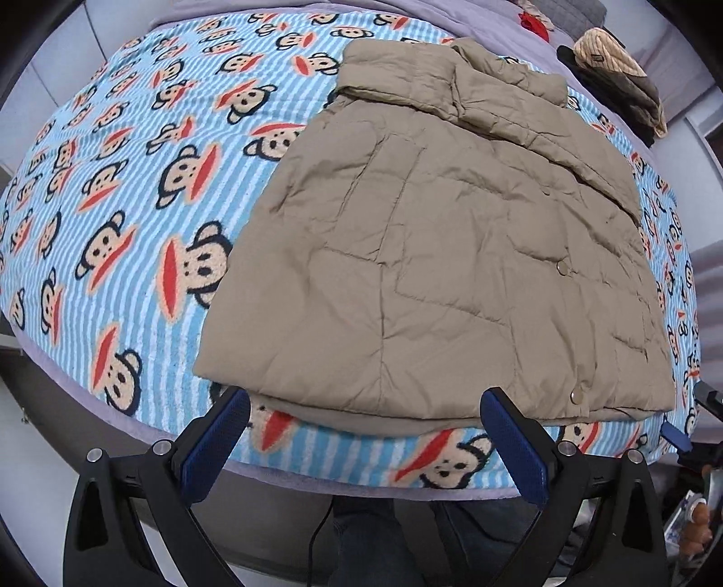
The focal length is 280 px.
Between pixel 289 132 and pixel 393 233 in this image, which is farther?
pixel 289 132

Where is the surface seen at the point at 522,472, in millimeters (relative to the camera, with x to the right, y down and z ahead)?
(48, 50, 64)

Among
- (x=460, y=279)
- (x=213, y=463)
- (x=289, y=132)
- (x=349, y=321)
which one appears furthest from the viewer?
(x=289, y=132)

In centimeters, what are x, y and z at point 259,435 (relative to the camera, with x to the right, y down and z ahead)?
(-7.1, 8.5, 16.4)

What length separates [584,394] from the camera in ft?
0.58

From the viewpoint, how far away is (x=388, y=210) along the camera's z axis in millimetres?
204

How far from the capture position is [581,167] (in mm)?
261

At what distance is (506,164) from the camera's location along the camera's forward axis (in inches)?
10.03

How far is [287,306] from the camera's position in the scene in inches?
6.20

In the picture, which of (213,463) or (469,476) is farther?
(469,476)

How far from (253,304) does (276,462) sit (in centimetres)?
11.0

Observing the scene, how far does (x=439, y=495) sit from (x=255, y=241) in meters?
0.24

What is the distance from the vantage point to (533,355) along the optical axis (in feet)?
0.59

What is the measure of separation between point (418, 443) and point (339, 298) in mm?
112

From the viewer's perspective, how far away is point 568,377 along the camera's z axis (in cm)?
17.2

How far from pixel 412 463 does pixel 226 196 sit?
10.50 inches

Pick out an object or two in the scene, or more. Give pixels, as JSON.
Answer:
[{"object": "monkey-print blanket", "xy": [136, 190]}]

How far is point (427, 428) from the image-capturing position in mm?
158
